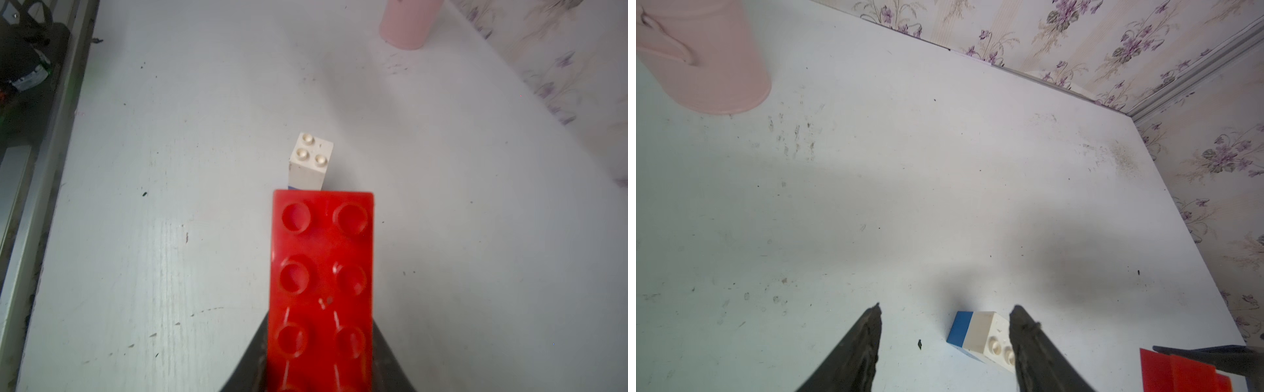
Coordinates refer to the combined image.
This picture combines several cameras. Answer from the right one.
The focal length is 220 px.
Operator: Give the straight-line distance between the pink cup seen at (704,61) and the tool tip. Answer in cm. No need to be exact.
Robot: 28 cm
